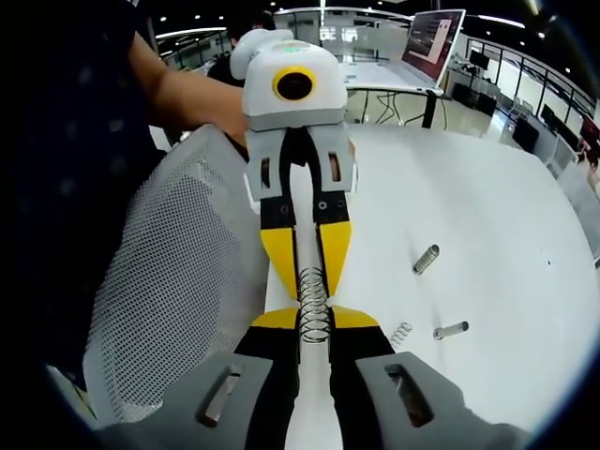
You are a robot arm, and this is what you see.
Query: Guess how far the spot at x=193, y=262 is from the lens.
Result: ~194 mm
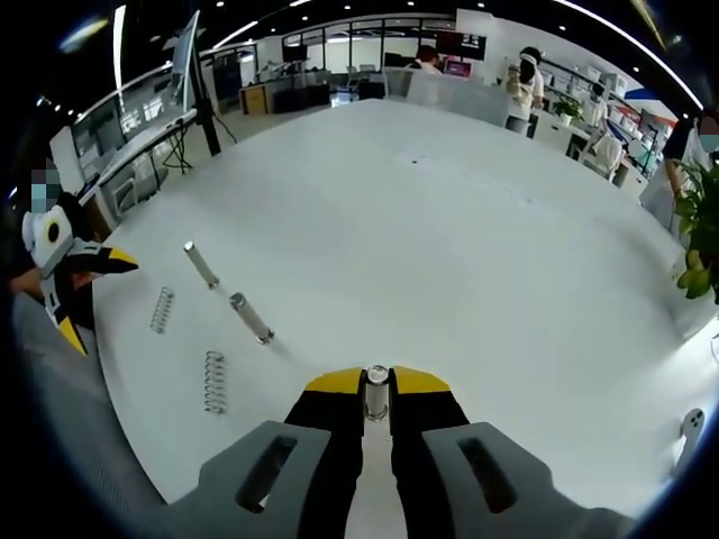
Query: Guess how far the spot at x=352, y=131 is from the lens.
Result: ~532 mm
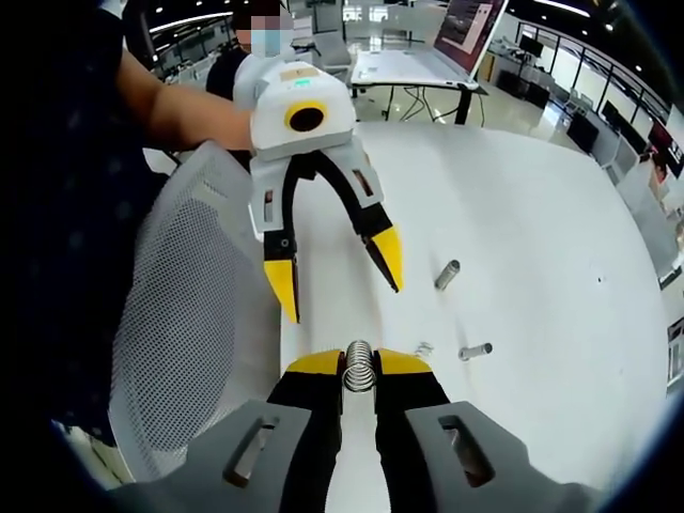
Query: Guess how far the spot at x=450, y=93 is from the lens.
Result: ~2508 mm
